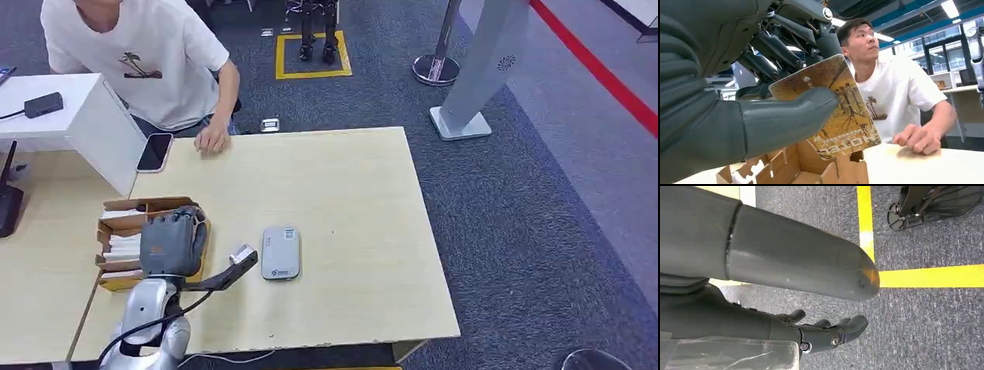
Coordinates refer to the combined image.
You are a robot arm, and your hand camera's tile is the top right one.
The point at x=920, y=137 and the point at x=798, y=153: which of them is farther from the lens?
That would be the point at x=920, y=137.
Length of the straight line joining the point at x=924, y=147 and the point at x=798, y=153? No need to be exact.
Estimated: 305 mm.
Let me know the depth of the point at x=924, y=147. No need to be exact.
Around 388 mm.
